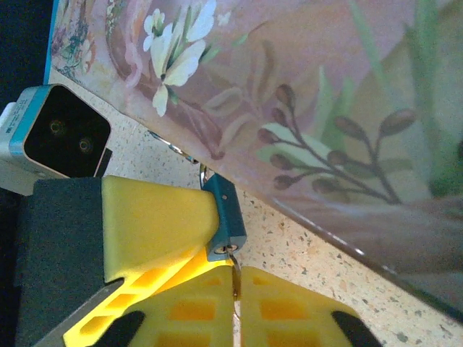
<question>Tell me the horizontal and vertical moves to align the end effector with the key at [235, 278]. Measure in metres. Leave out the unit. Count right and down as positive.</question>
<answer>(-0.001, -0.009)</answer>
